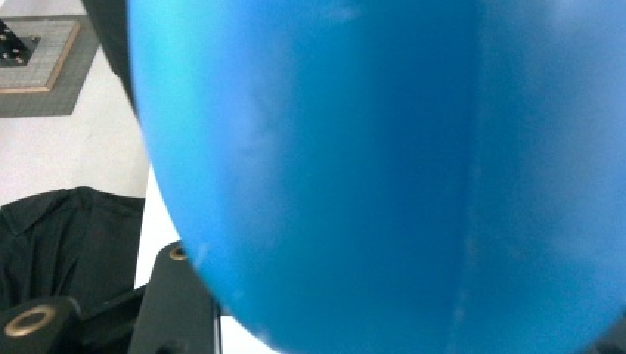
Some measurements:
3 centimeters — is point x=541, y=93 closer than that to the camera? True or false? False
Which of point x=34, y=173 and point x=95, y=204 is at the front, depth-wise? point x=95, y=204
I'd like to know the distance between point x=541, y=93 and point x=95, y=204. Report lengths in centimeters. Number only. 46.9
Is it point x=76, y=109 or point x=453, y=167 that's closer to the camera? point x=453, y=167
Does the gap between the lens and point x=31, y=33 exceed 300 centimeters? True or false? False
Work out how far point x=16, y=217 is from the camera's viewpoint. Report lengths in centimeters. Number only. 36.5
